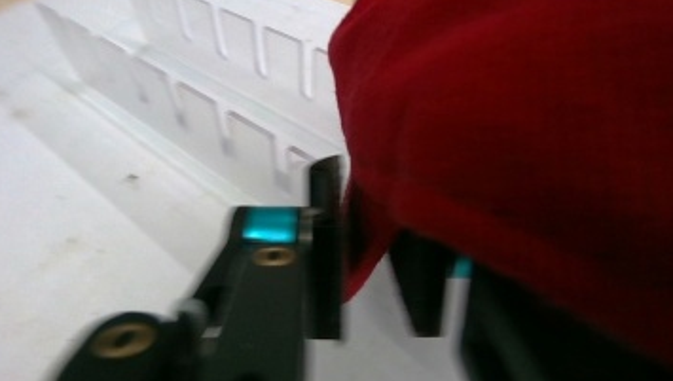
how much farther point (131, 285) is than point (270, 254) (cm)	13.7
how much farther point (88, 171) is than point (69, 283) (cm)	4.7
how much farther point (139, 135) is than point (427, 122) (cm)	21.4
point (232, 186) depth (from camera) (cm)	24.5
